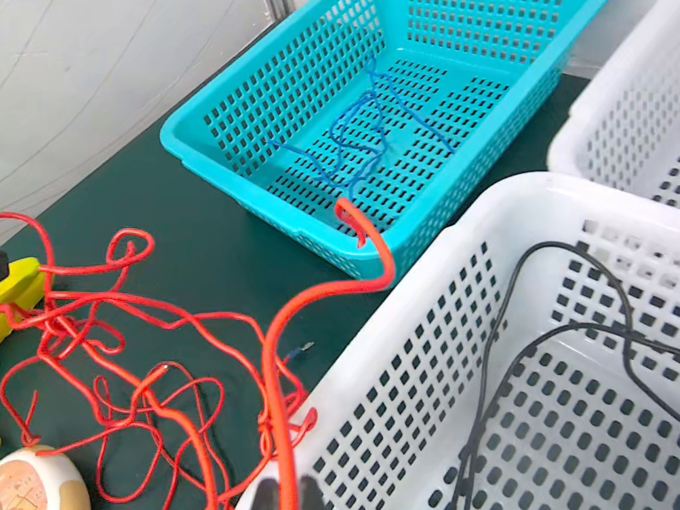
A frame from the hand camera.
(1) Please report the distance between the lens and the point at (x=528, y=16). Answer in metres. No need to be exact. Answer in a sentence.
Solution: The distance from the camera to the point at (x=528, y=16) is 0.47 metres.
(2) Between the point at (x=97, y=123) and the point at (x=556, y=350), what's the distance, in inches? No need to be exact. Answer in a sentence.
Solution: The actual distance between the point at (x=97, y=123) and the point at (x=556, y=350) is close to 23 inches.
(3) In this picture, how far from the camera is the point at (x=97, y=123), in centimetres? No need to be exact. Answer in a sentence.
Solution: From the viewpoint of this photo, the point at (x=97, y=123) is 59 centimetres away.
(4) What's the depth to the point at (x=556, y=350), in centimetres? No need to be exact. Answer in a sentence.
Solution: In camera coordinates, the point at (x=556, y=350) has a depth of 32 centimetres.
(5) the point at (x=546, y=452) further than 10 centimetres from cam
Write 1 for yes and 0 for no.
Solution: 1
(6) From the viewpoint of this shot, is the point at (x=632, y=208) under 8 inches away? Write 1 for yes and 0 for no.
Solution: 0
